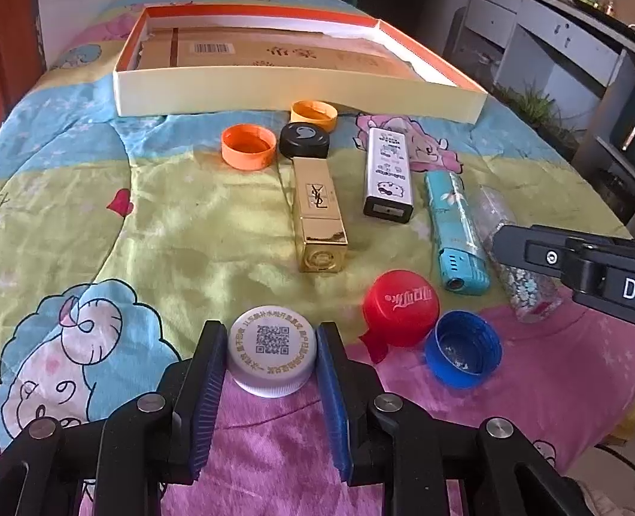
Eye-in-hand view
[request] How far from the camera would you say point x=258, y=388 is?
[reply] 11.0 centimetres
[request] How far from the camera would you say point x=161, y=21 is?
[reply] 33.2 centimetres
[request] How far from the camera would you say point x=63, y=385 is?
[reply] 9.8 centimetres
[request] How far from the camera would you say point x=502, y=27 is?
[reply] 119.5 centimetres
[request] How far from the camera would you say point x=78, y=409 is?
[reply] 9.4 centimetres
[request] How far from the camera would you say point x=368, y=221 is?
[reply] 18.2 centimetres
